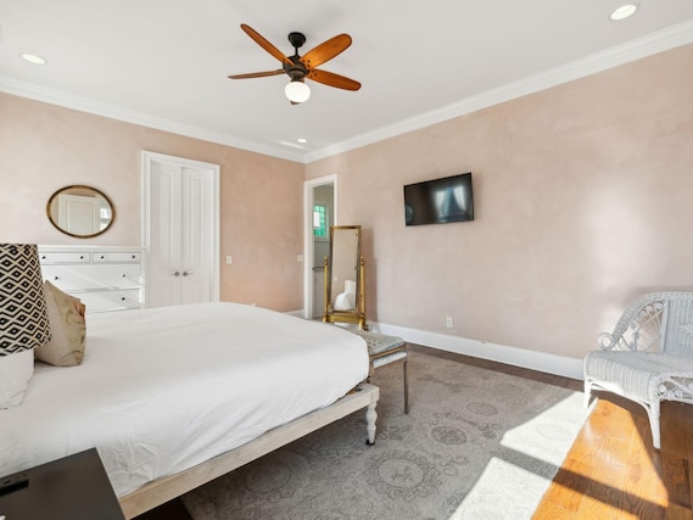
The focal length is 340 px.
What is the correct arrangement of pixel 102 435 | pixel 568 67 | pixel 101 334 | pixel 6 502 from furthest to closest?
pixel 568 67, pixel 101 334, pixel 102 435, pixel 6 502

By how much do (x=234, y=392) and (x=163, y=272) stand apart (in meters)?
3.49

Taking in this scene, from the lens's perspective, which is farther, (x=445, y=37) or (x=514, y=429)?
(x=445, y=37)

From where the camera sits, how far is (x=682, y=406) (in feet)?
7.78

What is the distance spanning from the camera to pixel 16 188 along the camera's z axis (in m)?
3.35

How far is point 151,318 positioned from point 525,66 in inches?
144

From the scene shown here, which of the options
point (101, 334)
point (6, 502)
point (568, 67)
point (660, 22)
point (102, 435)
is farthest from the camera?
point (568, 67)

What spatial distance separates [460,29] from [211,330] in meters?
2.70

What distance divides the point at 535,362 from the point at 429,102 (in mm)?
2887

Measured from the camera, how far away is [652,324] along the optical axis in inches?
99.5

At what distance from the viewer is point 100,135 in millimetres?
3787

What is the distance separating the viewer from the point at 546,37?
8.28ft

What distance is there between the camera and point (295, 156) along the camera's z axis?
5475mm

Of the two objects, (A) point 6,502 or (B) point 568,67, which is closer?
(A) point 6,502

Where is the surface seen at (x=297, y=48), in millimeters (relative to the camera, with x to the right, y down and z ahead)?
(-375, -1649, 2641)

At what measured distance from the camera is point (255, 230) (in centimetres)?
505

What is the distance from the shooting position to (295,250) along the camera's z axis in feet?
18.1

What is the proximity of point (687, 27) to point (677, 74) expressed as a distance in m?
0.31

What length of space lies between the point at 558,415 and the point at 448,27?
2841 millimetres

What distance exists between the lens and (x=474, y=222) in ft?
11.8

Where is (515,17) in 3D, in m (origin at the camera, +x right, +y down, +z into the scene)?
(1.18, -1.69, 2.31)

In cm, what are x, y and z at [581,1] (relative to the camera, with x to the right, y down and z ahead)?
(153, -168, 214)
